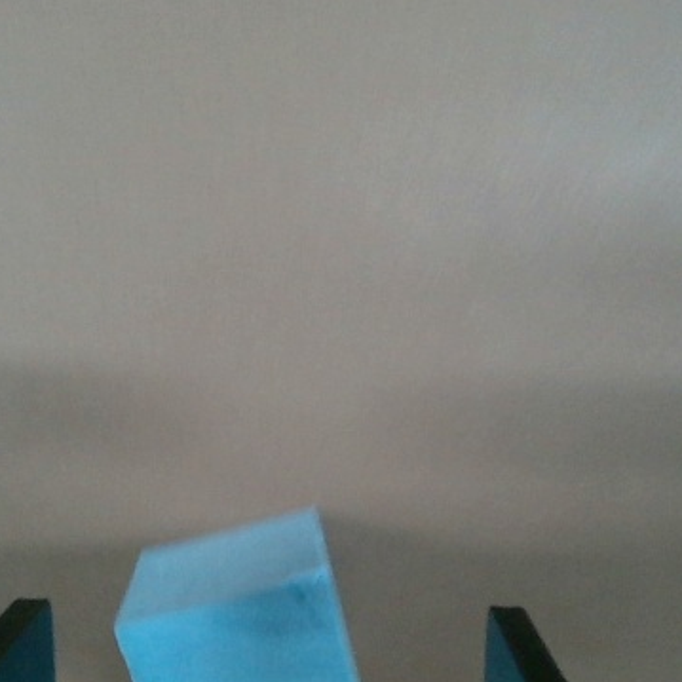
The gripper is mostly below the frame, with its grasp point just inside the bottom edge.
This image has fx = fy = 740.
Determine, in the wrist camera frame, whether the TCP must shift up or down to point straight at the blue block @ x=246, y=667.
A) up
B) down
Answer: B) down
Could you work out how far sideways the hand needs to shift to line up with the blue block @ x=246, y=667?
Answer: Left by 0.8 centimeters.
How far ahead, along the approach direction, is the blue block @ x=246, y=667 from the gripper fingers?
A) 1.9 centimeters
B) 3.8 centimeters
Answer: A) 1.9 centimeters
